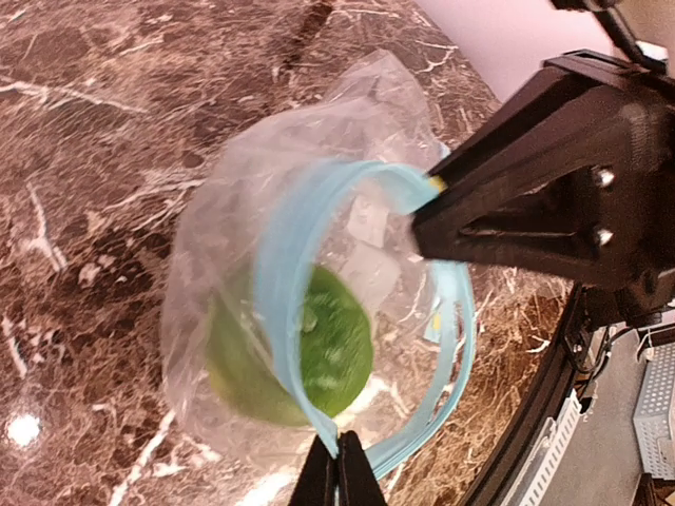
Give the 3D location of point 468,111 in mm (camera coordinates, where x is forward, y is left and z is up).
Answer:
(452, -196, 200)

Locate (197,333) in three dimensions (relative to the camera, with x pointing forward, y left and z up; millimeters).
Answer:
(215, 82, -50)

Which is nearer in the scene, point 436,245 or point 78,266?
point 436,245

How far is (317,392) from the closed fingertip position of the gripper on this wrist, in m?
0.040

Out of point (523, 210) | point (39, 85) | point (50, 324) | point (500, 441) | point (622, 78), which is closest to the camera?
point (622, 78)

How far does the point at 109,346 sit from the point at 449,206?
202 millimetres

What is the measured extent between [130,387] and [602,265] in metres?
0.241

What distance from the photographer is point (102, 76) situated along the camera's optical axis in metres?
0.232

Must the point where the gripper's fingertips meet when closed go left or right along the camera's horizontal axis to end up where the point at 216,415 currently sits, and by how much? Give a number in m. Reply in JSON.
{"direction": "left", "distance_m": 0.072}

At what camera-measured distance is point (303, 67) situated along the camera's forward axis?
332 mm

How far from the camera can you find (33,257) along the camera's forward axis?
0.583 feet

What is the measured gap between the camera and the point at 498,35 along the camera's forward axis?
0.507 metres

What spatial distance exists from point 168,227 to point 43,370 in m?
0.126

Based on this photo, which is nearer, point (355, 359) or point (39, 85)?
point (355, 359)

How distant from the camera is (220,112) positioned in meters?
0.273

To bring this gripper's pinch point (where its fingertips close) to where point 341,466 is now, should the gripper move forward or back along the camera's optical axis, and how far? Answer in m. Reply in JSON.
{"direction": "back", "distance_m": 0.019}

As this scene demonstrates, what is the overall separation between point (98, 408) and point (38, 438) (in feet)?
0.154

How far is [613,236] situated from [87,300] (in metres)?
0.261

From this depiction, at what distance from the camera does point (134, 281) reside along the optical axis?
0.207 metres

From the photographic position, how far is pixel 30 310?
0.552 ft

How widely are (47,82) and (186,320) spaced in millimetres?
226

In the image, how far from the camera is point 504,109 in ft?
0.362

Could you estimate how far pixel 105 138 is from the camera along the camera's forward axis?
222 millimetres

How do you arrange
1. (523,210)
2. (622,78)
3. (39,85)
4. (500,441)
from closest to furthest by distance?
(622,78) < (523,210) < (39,85) < (500,441)

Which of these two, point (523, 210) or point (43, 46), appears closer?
point (523, 210)

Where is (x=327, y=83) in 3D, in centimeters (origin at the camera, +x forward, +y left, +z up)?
(33.9, 0.1, 17.3)

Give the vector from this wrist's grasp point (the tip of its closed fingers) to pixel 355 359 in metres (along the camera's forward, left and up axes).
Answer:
(0.050, -0.009, 0.011)
